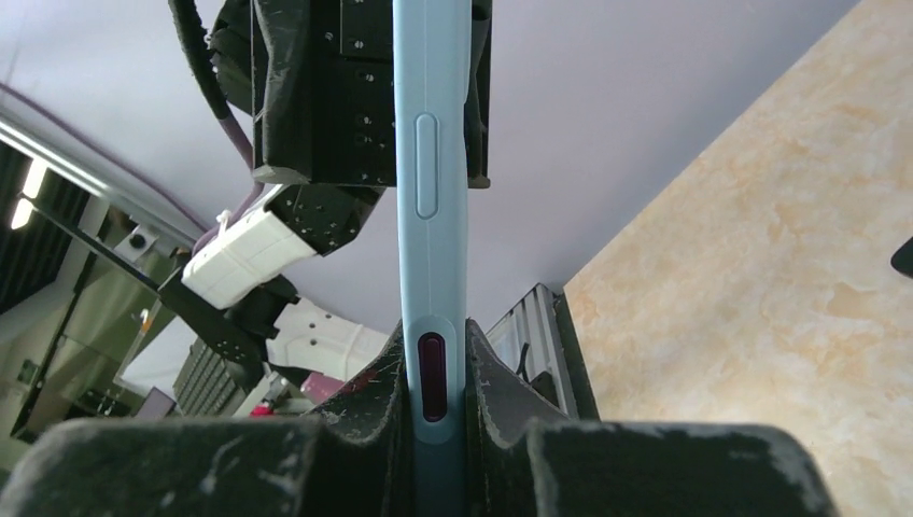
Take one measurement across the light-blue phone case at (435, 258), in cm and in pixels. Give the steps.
Physical size ≈ 1.2 cm
Edges: (399, 258), (466, 258)
Size in pixels = 466 - 399 = 67 px
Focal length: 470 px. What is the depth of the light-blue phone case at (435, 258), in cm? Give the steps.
Distance = focal length * physical size / size in pixels = 470 * 1.2 / 67 = 8.4 cm
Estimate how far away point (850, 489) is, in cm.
28.5
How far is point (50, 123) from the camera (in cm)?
70.5
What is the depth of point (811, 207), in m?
0.424
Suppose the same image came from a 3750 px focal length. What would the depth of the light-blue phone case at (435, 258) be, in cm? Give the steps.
Distance = focal length * physical size / size in pixels = 3750 * 1.2 / 67 = 67.2 cm
